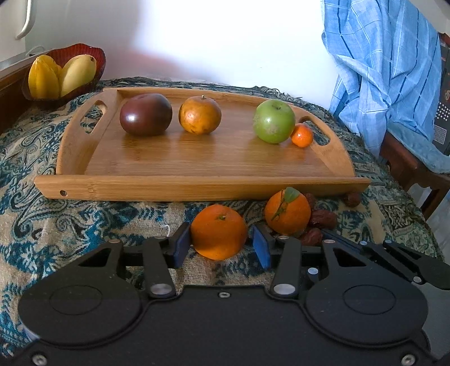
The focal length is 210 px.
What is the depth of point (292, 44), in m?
0.571
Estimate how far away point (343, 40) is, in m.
0.507
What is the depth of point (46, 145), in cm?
21.0
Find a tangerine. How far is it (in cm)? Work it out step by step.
Position in the image: (218, 229)
Edges: (193, 220), (243, 245)
Size in the image = sqrt((243 - 193)^2 + (245 - 220)^2) = 56 px
True size ≈ 3.8 cm
Distance = focal length * true size / size in the image = 210 * 3.8 / 56 = 14.2 cm
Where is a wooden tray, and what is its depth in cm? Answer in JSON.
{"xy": [105, 164], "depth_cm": 19.3}
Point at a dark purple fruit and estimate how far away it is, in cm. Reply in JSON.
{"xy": [146, 115], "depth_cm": 21.8}
